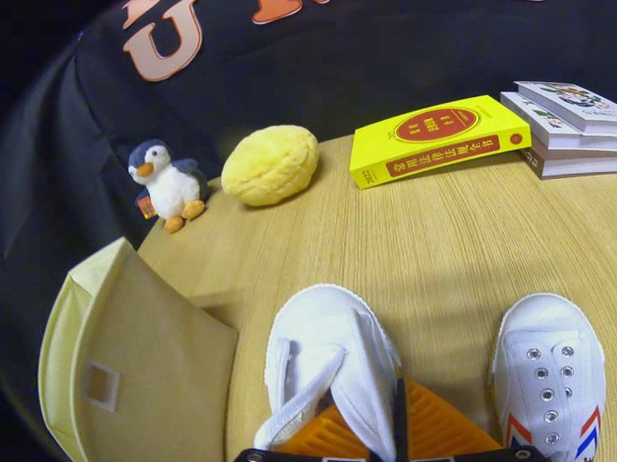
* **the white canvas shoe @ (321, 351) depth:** 13 cm
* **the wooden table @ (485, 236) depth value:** 26 cm
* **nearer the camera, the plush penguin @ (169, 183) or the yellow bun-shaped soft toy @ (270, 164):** The yellow bun-shaped soft toy
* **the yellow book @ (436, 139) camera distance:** 35 cm
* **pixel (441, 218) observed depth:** 31 cm
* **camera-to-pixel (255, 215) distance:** 48 cm
